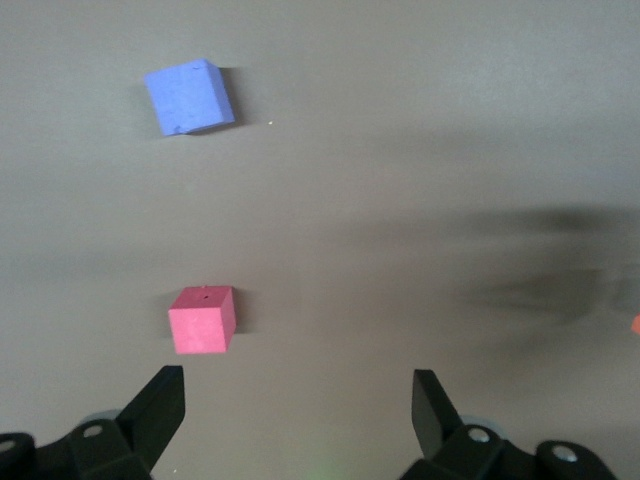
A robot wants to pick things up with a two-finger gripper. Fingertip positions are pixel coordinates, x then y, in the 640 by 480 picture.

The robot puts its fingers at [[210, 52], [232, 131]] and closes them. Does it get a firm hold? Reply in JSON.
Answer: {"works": true}

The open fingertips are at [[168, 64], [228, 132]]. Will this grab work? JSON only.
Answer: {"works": true}

